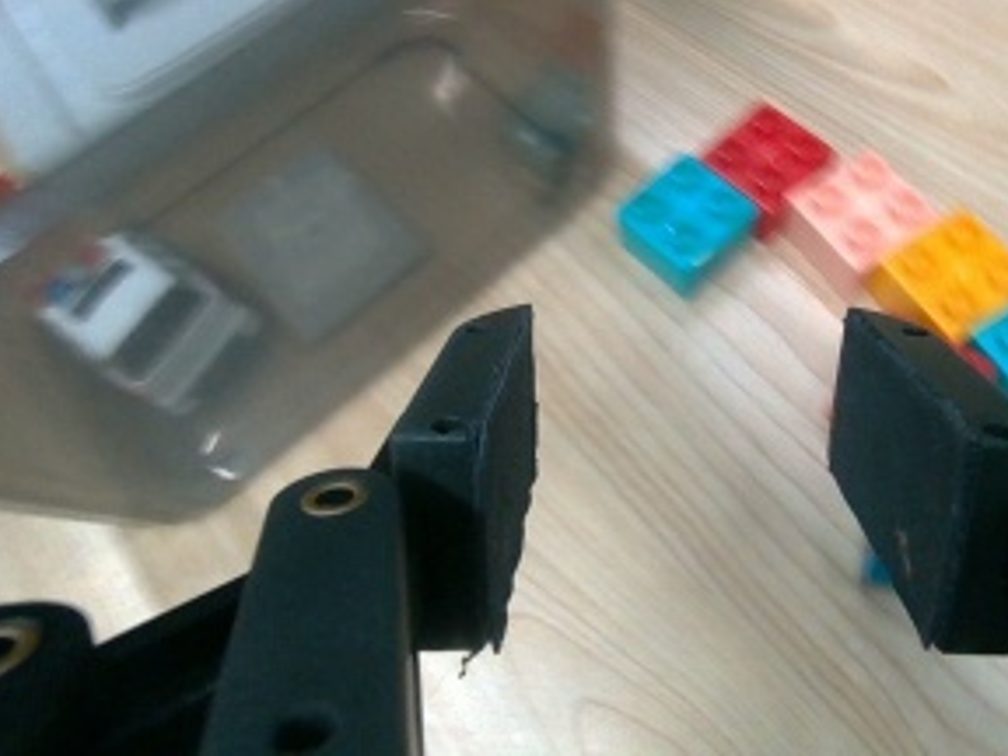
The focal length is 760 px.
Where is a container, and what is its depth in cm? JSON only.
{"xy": [225, 180], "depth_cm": 14.0}
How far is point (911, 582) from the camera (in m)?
0.083
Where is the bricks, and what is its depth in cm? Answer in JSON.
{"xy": [925, 267], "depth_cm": 21.2}
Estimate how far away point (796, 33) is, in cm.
28.3
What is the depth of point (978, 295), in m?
0.209
